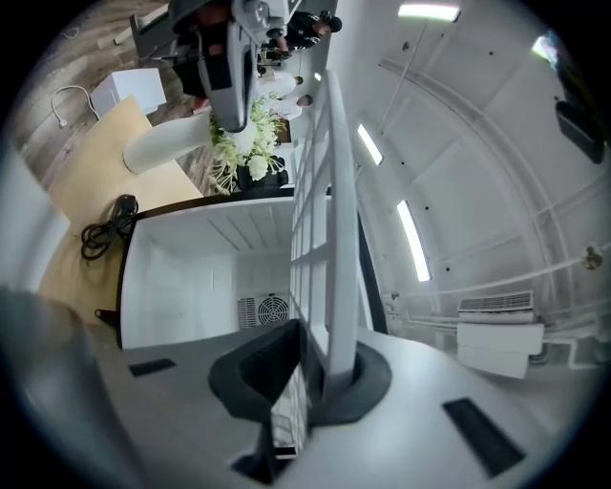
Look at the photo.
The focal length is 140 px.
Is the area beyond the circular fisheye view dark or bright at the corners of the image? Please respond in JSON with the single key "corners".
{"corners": "dark"}
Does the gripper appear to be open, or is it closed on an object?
The gripper appears to be closed on the white grid rack.
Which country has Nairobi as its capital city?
Nairobi is the capital city of Kenya.
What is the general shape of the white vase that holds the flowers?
The vase is roughly cylindrical.
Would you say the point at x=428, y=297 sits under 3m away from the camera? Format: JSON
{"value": true}
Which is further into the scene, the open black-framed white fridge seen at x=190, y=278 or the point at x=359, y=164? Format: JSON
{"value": "point at x=359, y=164"}
